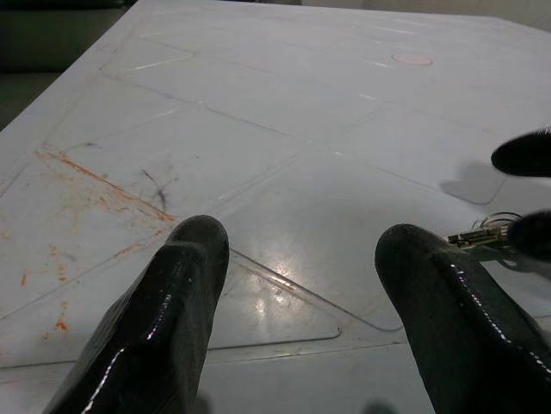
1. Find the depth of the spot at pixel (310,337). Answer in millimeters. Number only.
123
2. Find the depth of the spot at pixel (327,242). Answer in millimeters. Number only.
162
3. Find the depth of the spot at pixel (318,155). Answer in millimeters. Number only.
224
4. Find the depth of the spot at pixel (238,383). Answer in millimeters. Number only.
109
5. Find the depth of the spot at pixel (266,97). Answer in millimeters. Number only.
296
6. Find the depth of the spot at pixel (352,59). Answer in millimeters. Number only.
408
